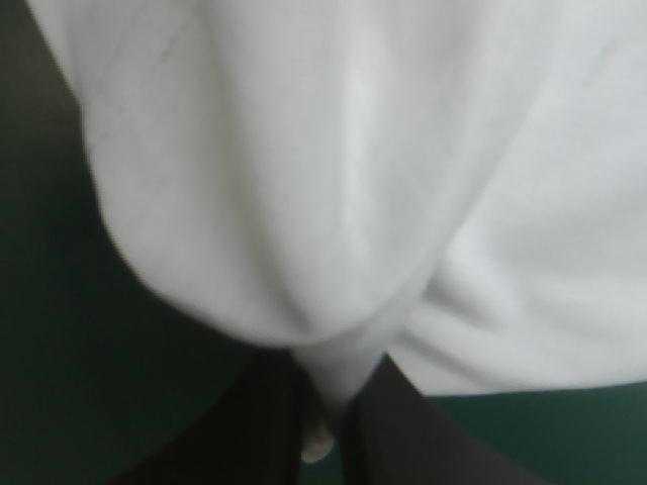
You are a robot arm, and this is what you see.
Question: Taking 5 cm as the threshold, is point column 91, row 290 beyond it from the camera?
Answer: yes

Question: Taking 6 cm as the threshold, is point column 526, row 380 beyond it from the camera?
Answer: yes

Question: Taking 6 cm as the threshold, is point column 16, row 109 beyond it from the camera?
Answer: yes

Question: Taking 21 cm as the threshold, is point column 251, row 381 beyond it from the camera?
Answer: no

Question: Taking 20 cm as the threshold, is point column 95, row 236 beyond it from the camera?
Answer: no

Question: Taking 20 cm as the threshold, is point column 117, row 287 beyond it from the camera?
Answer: no

